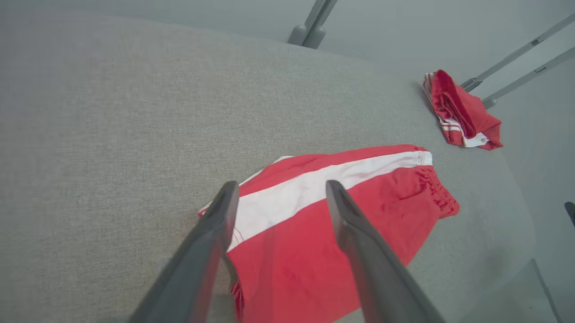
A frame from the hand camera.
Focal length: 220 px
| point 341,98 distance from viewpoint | 34.4 cm |
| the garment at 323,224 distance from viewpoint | 22.8 cm |
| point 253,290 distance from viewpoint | 16.1 cm |
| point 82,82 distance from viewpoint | 21.1 cm |
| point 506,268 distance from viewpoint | 38.3 cm |
